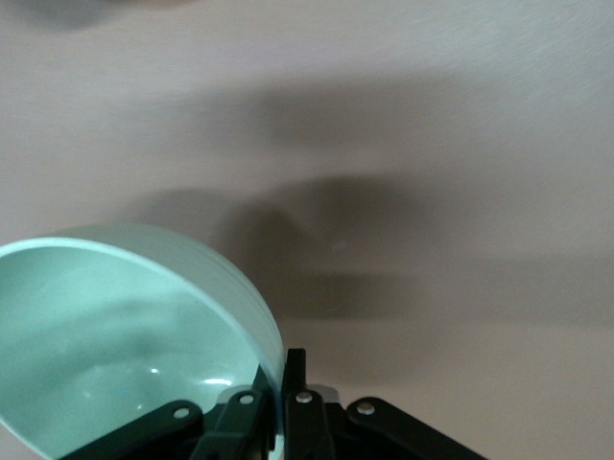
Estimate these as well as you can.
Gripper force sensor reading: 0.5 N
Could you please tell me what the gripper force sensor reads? 0.5 N
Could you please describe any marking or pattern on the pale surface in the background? Plain, with soft dark shadows.
Tell which is farther away: the point at (153, 57) or the point at (50, 199). the point at (50, 199)
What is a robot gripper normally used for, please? Grasping and holding objects.
At what distance from the camera does the bowl at pixel (115, 336) appear? A rough figure will do. Don't use digits. one hundred seventy-eight millimetres
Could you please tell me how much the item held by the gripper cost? Sorry, the photo can't show that.
Which sits closer to the camera, the point at (403, 166) or the point at (347, 297), in this frame? the point at (403, 166)
